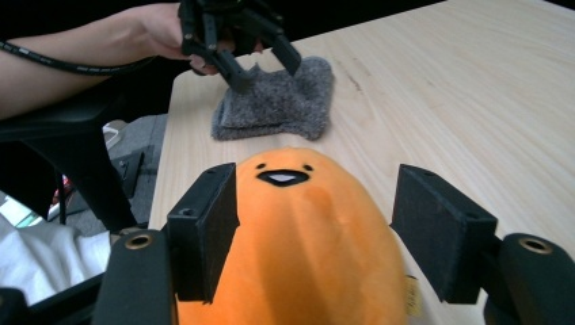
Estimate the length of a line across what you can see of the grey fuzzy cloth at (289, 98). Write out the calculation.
Actual size ~ 13.0 cm
Opposite edges: (224, 98), (330, 98)
Size in pixels = 330 - 224 = 106 px
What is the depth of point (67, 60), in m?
0.35
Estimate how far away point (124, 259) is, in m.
0.06
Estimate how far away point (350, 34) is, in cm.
50.0
